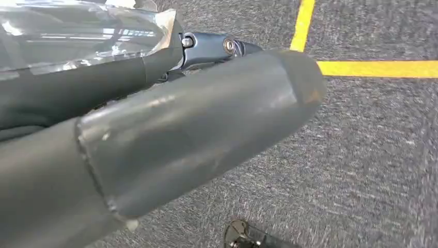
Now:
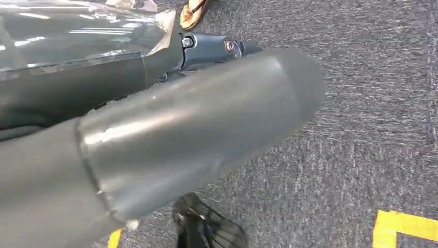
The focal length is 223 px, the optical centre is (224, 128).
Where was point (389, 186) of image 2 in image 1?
out of view
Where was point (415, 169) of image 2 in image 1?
out of view
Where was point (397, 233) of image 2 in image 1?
out of view
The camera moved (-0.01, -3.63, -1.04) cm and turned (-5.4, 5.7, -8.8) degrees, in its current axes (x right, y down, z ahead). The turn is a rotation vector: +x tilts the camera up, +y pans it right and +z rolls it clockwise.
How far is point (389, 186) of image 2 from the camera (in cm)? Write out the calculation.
In image 1: out of view, so can't triangulate
Depth ≈ 57.2 cm
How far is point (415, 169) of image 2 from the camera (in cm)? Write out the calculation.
In image 1: out of view, so can't triangulate
Depth ≈ 56.0 cm
